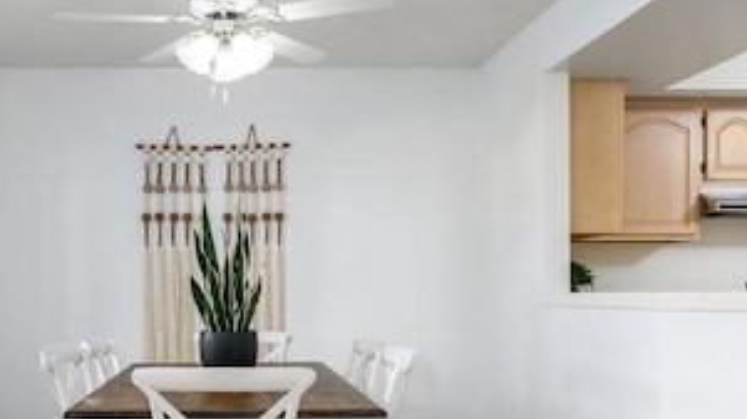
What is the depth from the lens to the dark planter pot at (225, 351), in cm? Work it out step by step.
Opposite edges: (198, 348), (258, 348)
Real size across the view ≈ 22.9 cm
Size in the image = 258 - 198 = 60 px
Focal length ≈ 830 px
Distance = focal length * real size / size in the image = 830 * 22.9 / 60 = 316.8 cm
